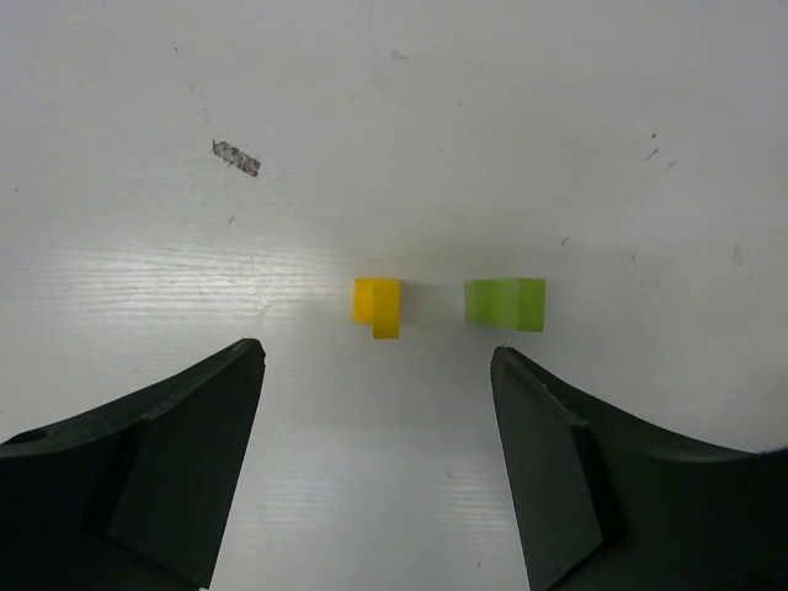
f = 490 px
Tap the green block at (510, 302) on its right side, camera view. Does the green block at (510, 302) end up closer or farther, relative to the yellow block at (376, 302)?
closer
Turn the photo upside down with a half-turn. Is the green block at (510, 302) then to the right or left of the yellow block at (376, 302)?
left
